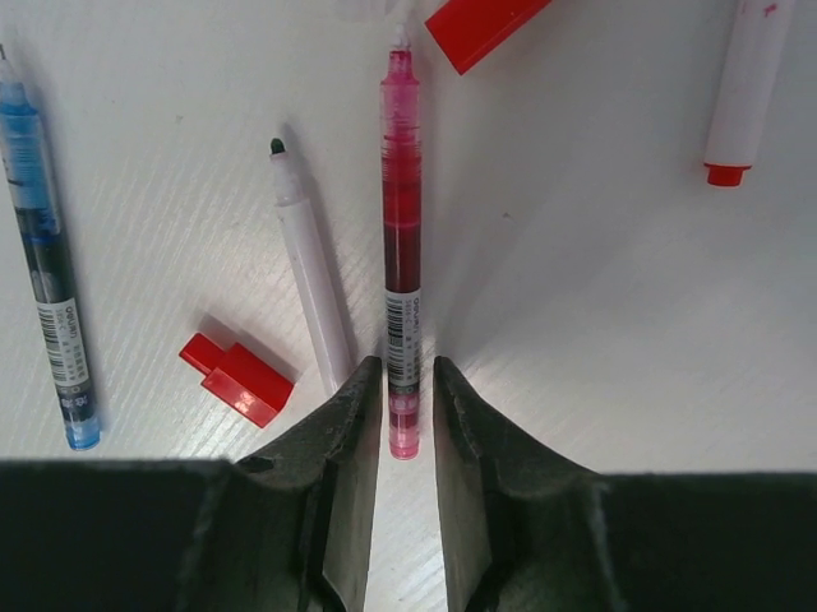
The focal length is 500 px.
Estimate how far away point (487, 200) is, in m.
0.13
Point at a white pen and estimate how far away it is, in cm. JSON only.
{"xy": [294, 207], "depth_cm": 12.6}
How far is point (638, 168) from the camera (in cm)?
12.0
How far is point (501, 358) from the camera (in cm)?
14.7
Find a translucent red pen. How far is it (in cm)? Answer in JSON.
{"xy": [398, 88], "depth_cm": 10.9}
